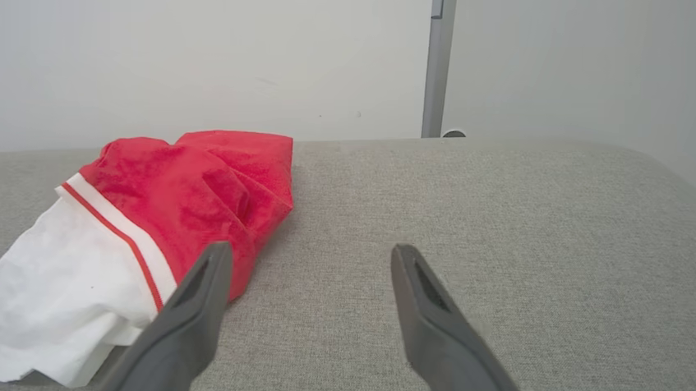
### Estimate the real-world distance between the garment at <168, 209> and point <39, 84>.
a. 1.201 metres
b. 0.847 metres
c. 0.597 metres
d. 0.421 metres
c

### Please verify whether the lens is less than 0.099 metres from the garment at <168, 209>.
a. No
b. Yes
a

### What depth does the camera see point <157, 331> at?
a. 0.076 metres
b. 0.131 metres
c. 0.225 metres
d. 0.044 metres
a

### which is deeper point <112, 34> or point <106, 242>
a. point <106, 242>
b. point <112, 34>
b

### What distance separates point <397, 94> from point <157, 331>?
a. 0.185 metres
b. 0.623 metres
c. 0.340 metres
d. 1.141 metres
b

### Is point <295, 376> less than 0.1 metres from the camera?
a. Yes
b. No
b

